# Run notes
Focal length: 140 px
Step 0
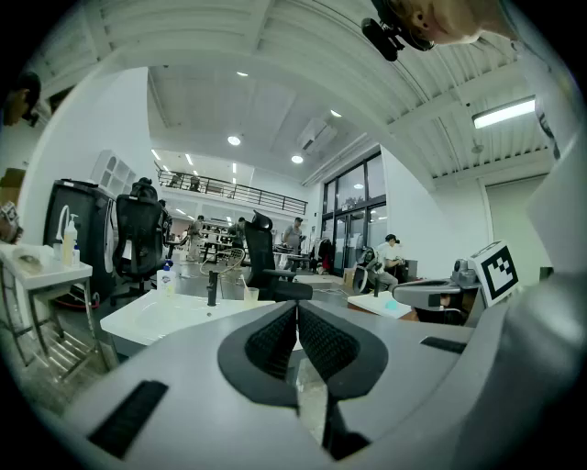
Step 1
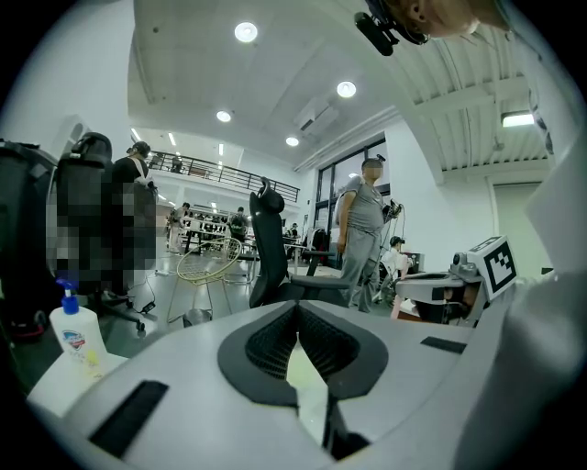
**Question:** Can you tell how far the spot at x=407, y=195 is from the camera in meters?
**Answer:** ~2.69 m

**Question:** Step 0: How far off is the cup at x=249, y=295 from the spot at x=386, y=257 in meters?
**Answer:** ~2.62 m

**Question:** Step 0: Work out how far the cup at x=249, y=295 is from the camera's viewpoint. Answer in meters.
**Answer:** ~0.65 m

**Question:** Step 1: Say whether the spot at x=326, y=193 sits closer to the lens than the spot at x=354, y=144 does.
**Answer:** No

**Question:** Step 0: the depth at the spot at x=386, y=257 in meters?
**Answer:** ~2.34 m

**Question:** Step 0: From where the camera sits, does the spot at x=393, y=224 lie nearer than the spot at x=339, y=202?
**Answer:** Yes

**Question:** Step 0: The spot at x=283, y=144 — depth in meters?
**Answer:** ~5.55 m

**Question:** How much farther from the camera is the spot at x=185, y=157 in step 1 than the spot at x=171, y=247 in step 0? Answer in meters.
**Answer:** 3.07 m

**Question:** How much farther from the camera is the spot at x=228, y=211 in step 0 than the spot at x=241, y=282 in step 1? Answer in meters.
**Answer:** 3.74 m

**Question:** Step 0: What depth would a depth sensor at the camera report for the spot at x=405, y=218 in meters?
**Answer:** ~2.78 m

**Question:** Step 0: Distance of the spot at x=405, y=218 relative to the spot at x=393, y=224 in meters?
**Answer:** ~0.34 m

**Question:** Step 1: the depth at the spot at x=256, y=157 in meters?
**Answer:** ~5.90 m

